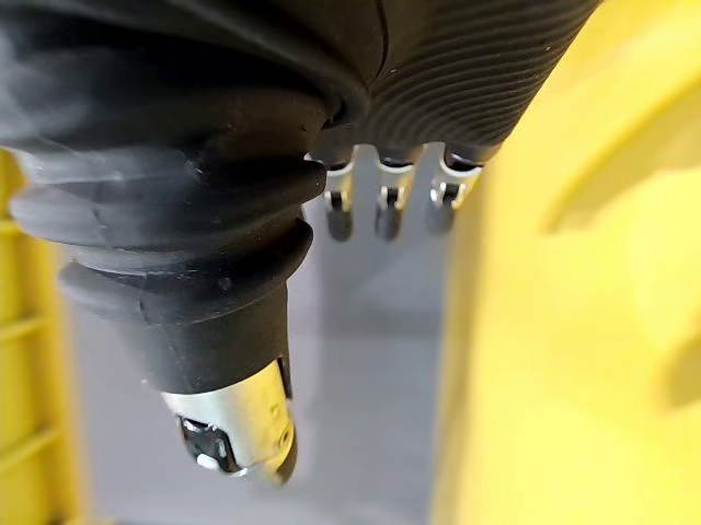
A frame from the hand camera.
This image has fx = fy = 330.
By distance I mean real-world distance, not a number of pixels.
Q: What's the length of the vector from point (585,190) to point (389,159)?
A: 17.6 cm or so.
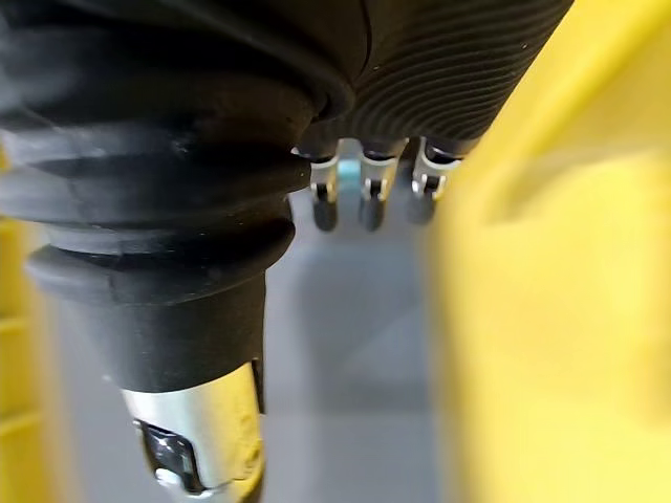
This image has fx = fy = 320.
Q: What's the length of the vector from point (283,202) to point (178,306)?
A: 3.0 cm or so.
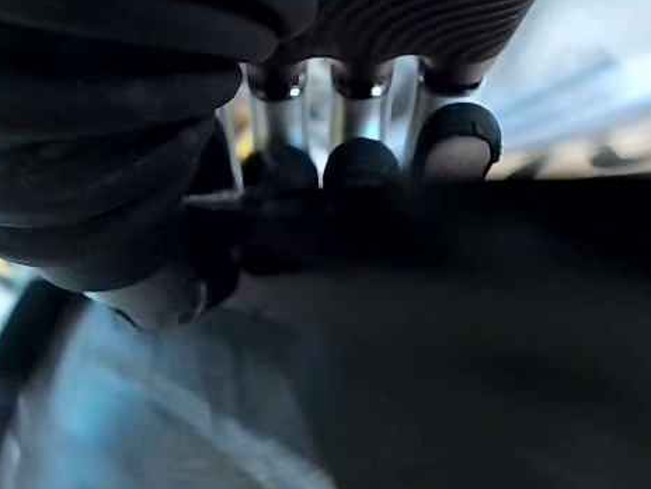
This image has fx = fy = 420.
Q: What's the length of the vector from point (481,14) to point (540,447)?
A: 8.8 cm or so.
